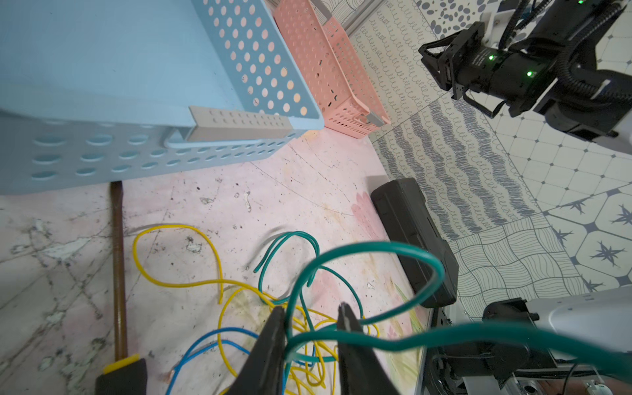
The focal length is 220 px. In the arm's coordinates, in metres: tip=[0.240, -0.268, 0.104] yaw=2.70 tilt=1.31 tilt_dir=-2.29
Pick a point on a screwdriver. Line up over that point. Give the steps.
Screwdriver: at (118, 274)
Spot straight below the gripper: (210, 347)
Offset right in the image ≈ -0.065 m
Offset up in the image ≈ 0.026 m
Image right, in the arm's axes = (cos(yaw), sin(yaw)) = (cos(2.70), sin(2.70)) = (-0.904, 0.427)
Image up, in the arm's axes = (-sin(yaw), cos(yaw)) = (-0.427, -0.904)
Move = offset right × image right + offset up × image up = -0.065 × (-0.904, 0.427) + 0.026 × (-0.427, -0.904) = (0.048, -0.051) m
Goal = tip + move = (0.240, -0.268) + (0.048, -0.051) = (0.288, -0.319) m
Length of the move = √(0.048² + (-0.051)²) = 0.070 m
Lined up before the move (within 0.02 m)? 0.070 ≥ 0.02, so no
